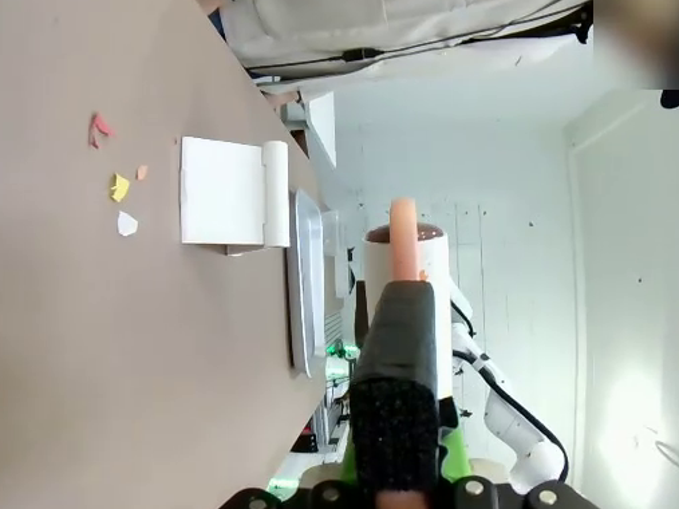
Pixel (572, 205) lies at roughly 151.0in from the camera.
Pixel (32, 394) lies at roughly 8.7in from the camera.
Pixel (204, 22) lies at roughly 19.4in from the camera.
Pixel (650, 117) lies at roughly 98.9in from the camera.
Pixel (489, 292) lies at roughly 157.7in from the camera.
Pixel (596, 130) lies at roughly 129.0in from the camera.
